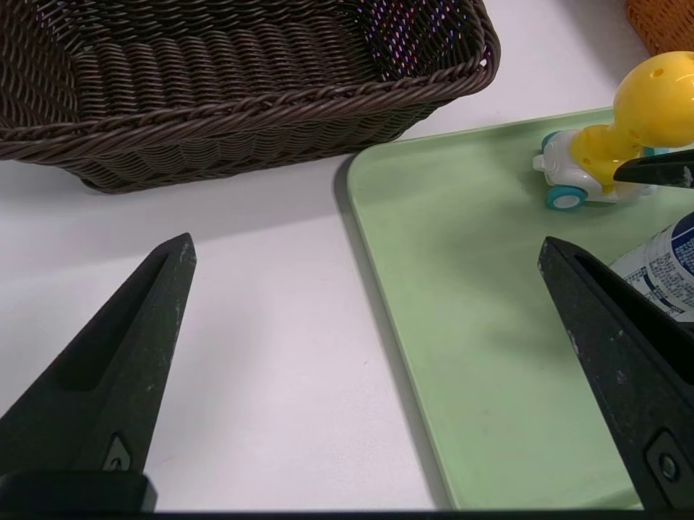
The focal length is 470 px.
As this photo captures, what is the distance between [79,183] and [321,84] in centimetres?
19.5

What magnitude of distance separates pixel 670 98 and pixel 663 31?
0.22 metres

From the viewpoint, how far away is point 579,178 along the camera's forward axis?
331mm

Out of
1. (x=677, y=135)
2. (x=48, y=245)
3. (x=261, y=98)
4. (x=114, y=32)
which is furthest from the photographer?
(x=114, y=32)

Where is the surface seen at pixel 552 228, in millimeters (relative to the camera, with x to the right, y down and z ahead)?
(152, -23, 349)

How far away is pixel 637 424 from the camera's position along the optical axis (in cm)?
8.5

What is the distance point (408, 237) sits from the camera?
331 mm

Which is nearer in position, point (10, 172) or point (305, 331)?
point (305, 331)

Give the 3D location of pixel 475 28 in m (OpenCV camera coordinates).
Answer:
(0.077, -0.139, 0.282)

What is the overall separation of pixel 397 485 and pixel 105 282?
0.22 meters

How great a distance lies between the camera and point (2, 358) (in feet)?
0.87

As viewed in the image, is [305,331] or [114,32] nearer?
[305,331]

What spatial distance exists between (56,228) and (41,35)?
0.14 m

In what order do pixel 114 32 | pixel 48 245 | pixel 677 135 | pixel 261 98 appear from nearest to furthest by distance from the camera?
1. pixel 261 98
2. pixel 677 135
3. pixel 48 245
4. pixel 114 32

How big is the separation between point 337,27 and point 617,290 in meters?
0.37

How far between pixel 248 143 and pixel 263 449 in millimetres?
185

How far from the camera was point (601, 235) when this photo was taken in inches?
13.84

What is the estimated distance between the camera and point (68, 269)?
293 mm

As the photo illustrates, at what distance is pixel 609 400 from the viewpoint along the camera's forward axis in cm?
9.4

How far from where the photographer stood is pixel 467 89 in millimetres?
271

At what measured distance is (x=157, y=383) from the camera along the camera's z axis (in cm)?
9.2

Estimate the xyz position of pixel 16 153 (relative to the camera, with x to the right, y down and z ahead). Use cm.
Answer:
(-15.6, -5.1, 21.3)

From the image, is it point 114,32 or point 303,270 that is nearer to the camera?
point 303,270
